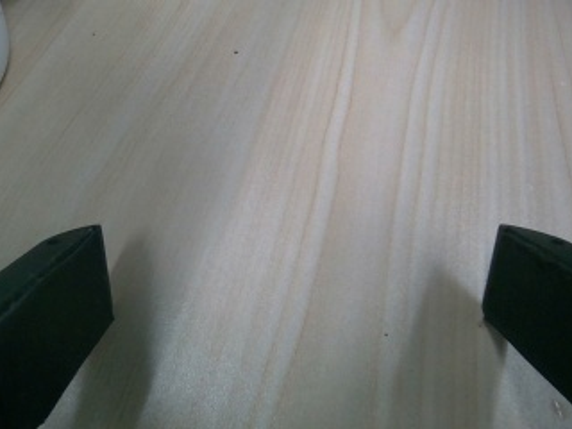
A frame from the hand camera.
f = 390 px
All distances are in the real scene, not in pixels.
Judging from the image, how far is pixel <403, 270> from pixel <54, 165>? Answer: 10.5 cm
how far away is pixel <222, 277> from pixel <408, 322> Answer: 4.8 cm
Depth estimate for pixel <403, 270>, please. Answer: 10.5 cm
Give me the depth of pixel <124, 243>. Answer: 10.2 cm
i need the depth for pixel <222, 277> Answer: 10.0 cm
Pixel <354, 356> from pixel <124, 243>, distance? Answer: 6.6 cm
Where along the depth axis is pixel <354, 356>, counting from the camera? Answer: 9.4 cm
